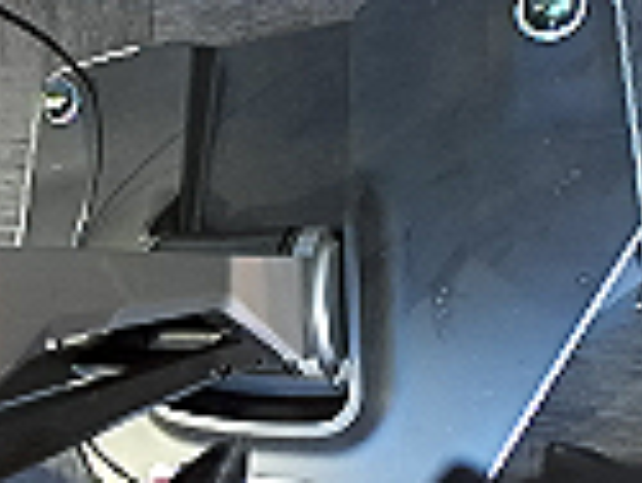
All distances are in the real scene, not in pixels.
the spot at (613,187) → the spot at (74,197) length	55.6 cm
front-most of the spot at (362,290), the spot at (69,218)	the spot at (362,290)
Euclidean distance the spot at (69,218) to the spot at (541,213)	50.8 cm
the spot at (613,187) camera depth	35.8 cm
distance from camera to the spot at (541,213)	37.1 cm
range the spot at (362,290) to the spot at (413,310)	4.8 cm
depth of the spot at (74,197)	53.3 cm
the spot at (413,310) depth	38.8 cm
